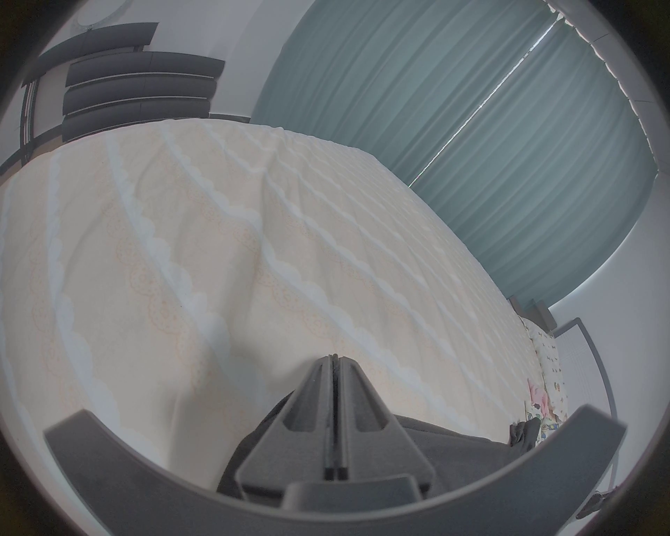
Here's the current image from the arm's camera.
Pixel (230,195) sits 163 mm from the camera.
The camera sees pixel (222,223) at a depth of 137 mm.
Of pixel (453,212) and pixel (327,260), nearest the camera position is pixel (327,260).
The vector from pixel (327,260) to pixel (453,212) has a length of 1356 mm.
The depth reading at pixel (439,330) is 210 mm.
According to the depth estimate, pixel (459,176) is 1003 mm from the camera.
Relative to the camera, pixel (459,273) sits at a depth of 437 mm.
